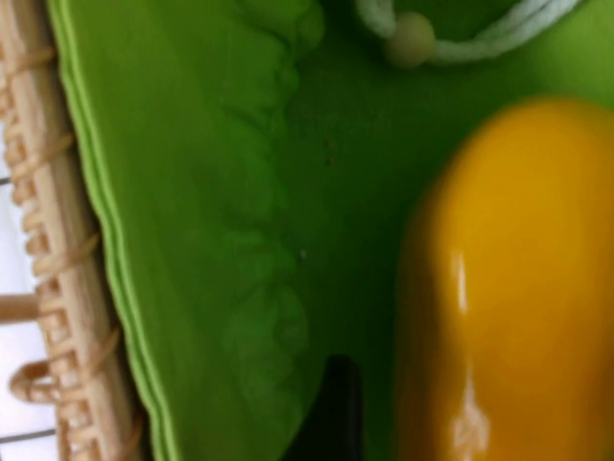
Input: Is the spot at pixel (577, 224) further away from the camera than the spot at pixel (529, 27)?
Output: No
Input: Which one is less deep in the scene, the spot at pixel (333, 31) or the spot at pixel (565, 376)?
Output: The spot at pixel (565, 376)
Input: Estimate the distance that separates the spot at pixel (577, 224) and the spot at pixel (587, 16). In cm, please. No need to be exact.
Output: 9 cm
